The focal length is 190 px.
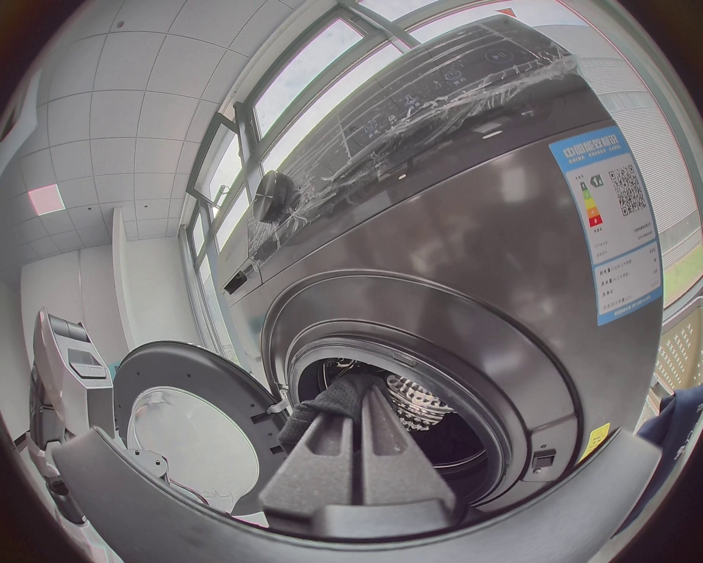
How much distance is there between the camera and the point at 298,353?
0.24 meters

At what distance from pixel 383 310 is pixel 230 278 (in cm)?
28.7

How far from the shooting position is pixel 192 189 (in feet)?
6.91

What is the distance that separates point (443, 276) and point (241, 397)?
14.38 inches

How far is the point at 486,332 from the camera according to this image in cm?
10.8

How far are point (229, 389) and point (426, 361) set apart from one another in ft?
1.08

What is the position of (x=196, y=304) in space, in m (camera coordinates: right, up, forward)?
(-2.948, -0.445, 2.949)

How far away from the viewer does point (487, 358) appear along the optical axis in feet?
0.37

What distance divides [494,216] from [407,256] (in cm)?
6.1

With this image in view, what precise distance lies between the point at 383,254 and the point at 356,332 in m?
0.08

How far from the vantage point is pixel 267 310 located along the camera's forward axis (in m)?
0.26

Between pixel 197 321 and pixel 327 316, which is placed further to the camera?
pixel 197 321

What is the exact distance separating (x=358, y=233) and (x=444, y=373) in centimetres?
13.1

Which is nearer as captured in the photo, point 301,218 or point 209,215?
point 301,218

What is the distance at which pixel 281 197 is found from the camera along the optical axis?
181 mm

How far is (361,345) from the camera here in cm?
17.4

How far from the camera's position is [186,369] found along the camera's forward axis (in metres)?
0.25

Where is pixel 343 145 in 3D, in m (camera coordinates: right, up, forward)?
(-0.007, 0.108, 0.133)

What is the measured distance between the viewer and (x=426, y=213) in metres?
0.11

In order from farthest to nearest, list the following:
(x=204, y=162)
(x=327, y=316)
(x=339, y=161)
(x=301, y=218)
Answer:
(x=204, y=162)
(x=327, y=316)
(x=301, y=218)
(x=339, y=161)

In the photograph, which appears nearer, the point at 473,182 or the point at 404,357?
the point at 473,182

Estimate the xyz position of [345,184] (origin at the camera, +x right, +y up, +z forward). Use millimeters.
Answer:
(-5, 74, 136)

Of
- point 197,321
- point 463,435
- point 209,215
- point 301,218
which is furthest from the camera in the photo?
point 197,321
